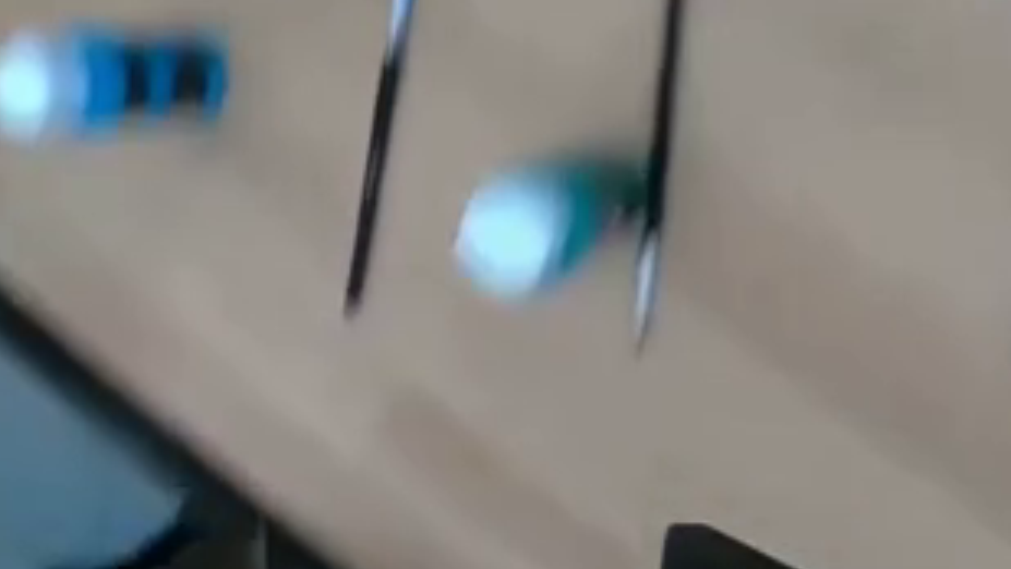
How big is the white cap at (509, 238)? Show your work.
True span ≈ 3.3 cm
Edges: (491, 293), (529, 178)
Span in pixels = sqrt((529 - 491)^2 + (293 - 178)^2) = 121 px
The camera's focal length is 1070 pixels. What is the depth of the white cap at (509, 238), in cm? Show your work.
Depth = focal length * true span / span in pixels = 1070 * 3.3 / 121 = 29.2 cm
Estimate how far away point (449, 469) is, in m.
0.44
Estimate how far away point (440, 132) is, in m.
0.40
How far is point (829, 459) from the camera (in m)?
0.36
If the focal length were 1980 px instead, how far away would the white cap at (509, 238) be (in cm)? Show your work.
Depth = focal length * true span / span in pixels = 1980 * 3.3 / 121 = 54.0 cm
